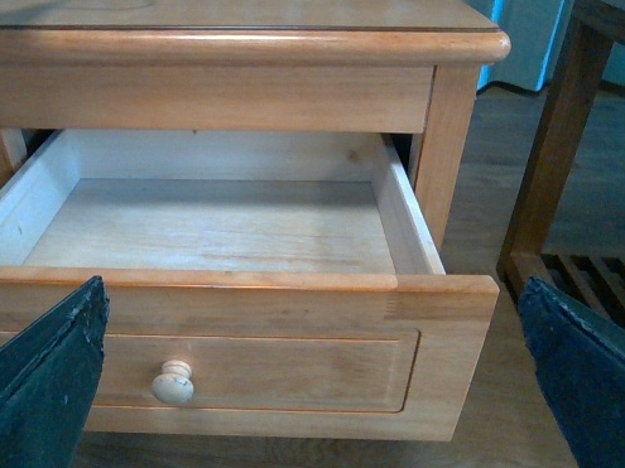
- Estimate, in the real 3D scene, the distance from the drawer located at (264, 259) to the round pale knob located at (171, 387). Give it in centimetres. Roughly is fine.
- 18 centimetres
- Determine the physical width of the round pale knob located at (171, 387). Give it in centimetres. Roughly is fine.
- 2 centimetres
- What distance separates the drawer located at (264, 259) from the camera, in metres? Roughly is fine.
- 0.46 metres
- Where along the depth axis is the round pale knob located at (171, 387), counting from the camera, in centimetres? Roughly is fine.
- 30 centimetres
